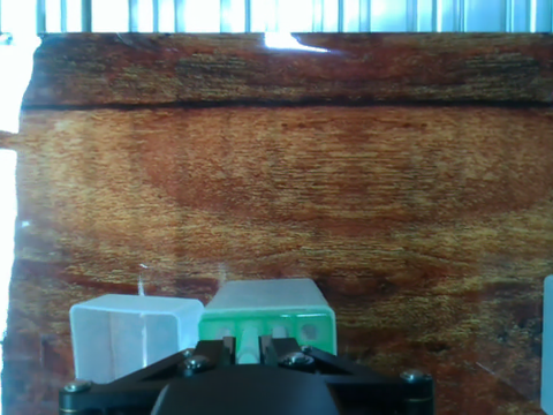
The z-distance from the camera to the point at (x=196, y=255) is 46 centimeters.
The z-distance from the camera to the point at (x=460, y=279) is 46 centimeters.
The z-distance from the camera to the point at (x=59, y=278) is 45 centimeters.
